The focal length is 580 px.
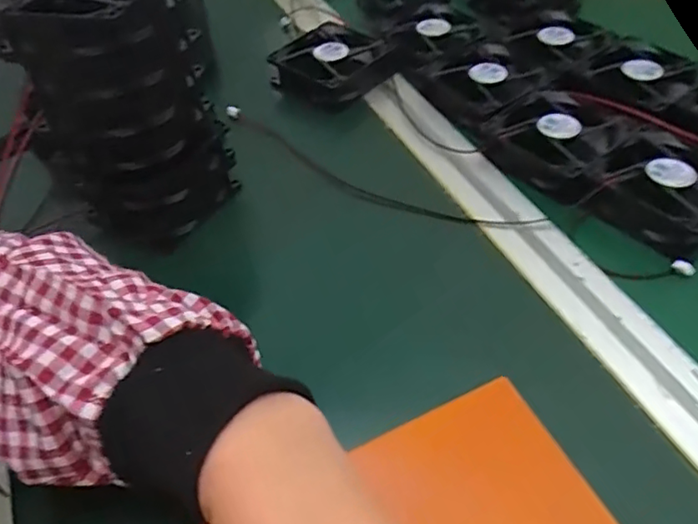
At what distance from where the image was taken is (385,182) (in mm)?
563

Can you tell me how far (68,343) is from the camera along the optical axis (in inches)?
8.58

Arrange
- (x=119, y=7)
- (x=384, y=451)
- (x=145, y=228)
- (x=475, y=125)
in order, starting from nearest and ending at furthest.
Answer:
1. (x=384, y=451)
2. (x=119, y=7)
3. (x=145, y=228)
4. (x=475, y=125)

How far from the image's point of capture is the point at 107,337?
223mm

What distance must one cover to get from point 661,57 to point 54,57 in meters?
0.439

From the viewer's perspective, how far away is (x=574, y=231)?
1.276 ft

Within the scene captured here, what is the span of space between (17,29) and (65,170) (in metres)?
0.087

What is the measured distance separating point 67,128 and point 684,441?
0.367m

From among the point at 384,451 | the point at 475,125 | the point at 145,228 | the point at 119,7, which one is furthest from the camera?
the point at 475,125

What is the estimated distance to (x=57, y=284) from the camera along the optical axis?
228 mm

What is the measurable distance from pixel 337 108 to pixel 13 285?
306 millimetres

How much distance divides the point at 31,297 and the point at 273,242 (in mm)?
258

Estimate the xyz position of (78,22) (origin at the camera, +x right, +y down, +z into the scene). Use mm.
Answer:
(-132, -117, 282)

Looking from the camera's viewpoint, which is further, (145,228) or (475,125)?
(475,125)

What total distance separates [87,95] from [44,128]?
0.145 ft

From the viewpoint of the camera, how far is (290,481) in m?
0.181

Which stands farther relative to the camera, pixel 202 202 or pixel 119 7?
pixel 202 202

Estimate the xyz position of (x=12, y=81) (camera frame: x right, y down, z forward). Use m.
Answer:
(-0.201, -0.108, 0.347)

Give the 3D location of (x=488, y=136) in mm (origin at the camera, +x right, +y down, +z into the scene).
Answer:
(100, -90, 417)

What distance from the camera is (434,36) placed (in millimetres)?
502

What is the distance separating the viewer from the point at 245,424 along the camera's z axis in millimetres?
192

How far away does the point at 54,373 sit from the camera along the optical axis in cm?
21.0

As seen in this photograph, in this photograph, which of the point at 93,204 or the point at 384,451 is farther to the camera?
the point at 93,204
